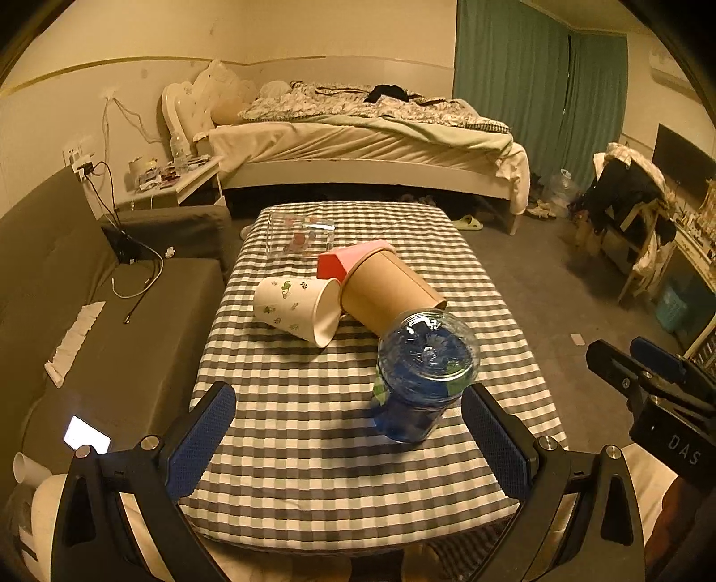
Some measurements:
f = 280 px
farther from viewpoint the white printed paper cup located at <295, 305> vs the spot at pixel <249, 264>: spot at pixel <249, 264>
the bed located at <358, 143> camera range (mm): 1252
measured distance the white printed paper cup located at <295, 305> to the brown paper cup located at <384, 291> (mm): 88
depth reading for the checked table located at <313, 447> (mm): 219
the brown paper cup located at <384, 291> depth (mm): 266
